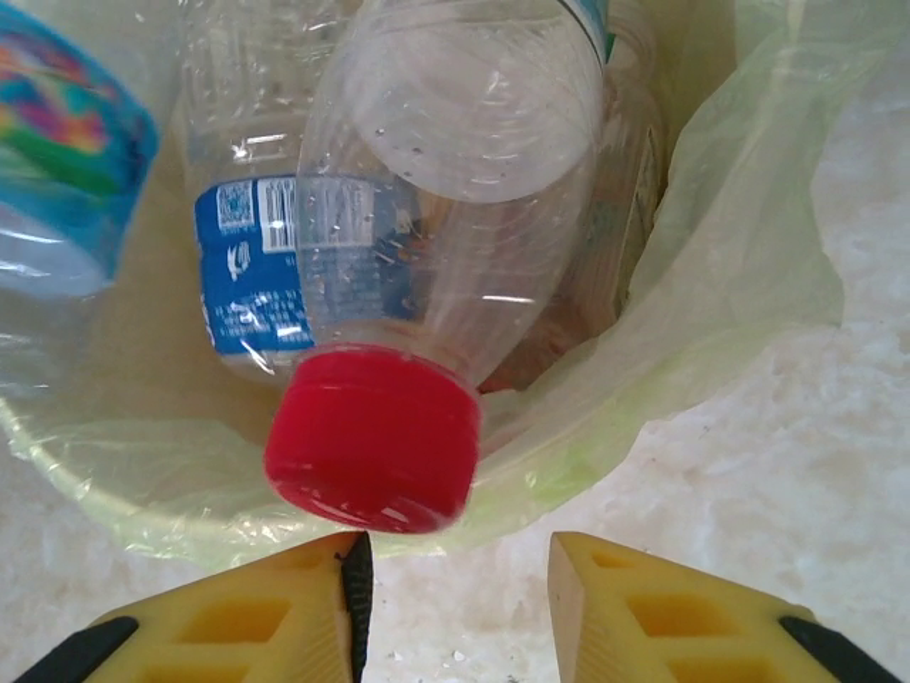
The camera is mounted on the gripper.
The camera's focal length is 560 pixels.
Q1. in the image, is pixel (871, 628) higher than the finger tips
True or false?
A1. false

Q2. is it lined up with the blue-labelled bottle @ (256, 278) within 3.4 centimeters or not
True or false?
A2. false

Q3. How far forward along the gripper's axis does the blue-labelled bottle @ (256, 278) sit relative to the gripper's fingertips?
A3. about 74 millimeters

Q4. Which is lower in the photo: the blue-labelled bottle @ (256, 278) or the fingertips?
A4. the fingertips

